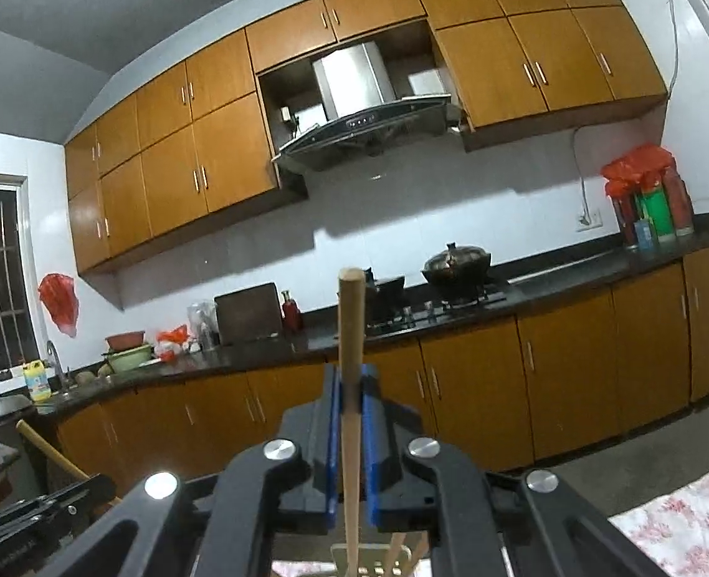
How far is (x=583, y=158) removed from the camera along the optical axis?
171.0 centimetres

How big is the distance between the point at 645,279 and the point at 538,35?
1201 mm

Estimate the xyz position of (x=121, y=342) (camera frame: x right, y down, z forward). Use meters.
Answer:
(-1.510, 0.360, 2.145)

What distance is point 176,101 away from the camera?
71.15 inches

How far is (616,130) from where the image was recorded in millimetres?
1639

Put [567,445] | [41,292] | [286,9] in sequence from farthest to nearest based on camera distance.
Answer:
[41,292] > [286,9] > [567,445]

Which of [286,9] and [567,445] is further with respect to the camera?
[286,9]

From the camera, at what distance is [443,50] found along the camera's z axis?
1486 millimetres

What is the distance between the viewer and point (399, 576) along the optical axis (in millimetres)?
247

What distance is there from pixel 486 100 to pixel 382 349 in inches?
45.63

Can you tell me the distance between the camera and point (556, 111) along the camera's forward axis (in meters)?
1.422

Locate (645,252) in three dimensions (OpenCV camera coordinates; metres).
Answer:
(1.321, -0.153, 1.362)

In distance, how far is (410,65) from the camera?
187.3cm

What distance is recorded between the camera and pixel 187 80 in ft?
5.837

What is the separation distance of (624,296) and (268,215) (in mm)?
1863

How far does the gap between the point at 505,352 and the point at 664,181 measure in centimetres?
124.4

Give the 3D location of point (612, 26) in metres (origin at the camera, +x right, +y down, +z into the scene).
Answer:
(1.308, -1.306, 1.252)

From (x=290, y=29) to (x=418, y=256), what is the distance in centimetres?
137.8

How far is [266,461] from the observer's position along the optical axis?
73 mm

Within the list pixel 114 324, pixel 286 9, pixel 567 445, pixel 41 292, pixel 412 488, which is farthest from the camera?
pixel 114 324

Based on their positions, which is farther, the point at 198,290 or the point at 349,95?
the point at 198,290

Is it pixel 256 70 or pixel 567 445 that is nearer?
pixel 567 445

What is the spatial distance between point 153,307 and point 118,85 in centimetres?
157.1
